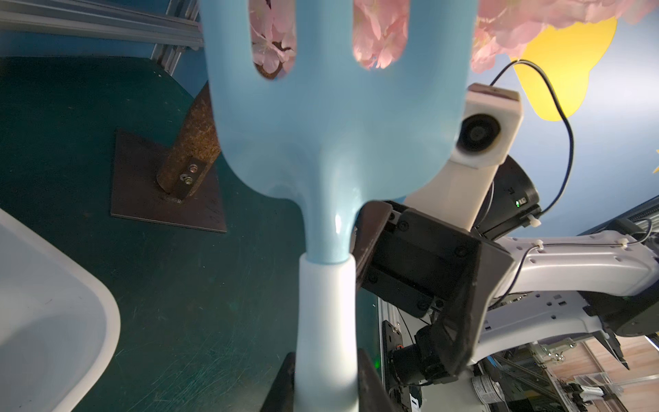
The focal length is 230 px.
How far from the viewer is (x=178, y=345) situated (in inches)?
9.47

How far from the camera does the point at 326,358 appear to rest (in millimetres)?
71

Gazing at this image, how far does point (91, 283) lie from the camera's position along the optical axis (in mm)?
162

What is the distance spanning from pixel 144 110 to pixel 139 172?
0.125 metres

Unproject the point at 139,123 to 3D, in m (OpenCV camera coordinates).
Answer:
(-0.279, -0.127, 0.343)

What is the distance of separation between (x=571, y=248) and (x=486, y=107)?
10.75 inches

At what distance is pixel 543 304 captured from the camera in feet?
1.200

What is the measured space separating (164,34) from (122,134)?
0.659 feet

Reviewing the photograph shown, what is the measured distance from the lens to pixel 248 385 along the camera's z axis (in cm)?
26.9

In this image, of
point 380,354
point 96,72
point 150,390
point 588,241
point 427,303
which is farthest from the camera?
point 380,354

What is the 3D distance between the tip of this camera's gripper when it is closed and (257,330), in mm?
253

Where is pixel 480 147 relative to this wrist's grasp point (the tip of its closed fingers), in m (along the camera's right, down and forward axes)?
(0.093, -0.088, 0.044)

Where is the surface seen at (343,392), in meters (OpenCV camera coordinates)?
(0.005, 0.051, 0.071)

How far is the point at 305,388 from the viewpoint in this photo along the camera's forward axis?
72mm

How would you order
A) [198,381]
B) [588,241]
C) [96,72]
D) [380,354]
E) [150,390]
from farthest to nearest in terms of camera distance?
1. [380,354]
2. [96,72]
3. [588,241]
4. [198,381]
5. [150,390]

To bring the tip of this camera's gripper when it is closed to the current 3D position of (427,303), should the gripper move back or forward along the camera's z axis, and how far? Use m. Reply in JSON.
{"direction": "forward", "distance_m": 0.077}

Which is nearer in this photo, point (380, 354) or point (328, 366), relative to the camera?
point (328, 366)

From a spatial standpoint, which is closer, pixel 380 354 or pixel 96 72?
pixel 96 72

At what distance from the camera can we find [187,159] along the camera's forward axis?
0.297 m

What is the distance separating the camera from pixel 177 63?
1.489 ft

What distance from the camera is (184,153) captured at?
0.293 m

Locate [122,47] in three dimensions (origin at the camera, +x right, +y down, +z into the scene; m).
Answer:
(-0.335, -0.258, 0.377)

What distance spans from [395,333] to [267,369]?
1.159 ft

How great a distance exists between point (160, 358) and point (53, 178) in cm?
20.5

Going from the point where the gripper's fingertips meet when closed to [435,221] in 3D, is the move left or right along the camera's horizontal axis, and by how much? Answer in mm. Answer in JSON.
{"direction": "right", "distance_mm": 74}

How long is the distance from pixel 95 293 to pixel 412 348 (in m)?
0.516

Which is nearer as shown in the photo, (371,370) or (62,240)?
(371,370)
